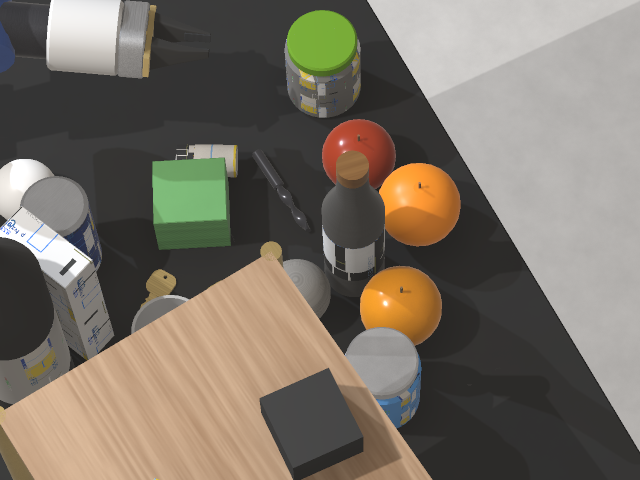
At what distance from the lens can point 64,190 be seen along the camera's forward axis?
2.067 m

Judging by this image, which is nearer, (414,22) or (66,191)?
(66,191)

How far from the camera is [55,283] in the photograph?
1969 millimetres

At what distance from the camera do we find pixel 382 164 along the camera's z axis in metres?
2.147

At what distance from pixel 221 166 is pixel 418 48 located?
1.166 m

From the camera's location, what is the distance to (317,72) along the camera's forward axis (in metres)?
2.146

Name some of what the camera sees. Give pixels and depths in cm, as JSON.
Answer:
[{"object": "block", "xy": [311, 424], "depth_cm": 172.6}, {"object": "jar", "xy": [388, 370], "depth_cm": 200.8}]

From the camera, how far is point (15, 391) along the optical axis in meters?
2.031

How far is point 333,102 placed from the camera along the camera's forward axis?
219.9 centimetres

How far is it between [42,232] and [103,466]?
1.013 ft

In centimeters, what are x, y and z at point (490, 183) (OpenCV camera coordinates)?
(25.0, -8.3, 316.2)

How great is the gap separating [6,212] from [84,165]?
0.110 m

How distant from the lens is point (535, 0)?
3291mm

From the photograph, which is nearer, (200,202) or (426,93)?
(200,202)

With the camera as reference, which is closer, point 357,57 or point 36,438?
point 36,438

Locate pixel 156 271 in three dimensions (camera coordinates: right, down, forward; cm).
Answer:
(-16.4, 3.2, 216.0)

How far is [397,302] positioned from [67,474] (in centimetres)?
44.0

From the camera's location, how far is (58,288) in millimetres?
1976
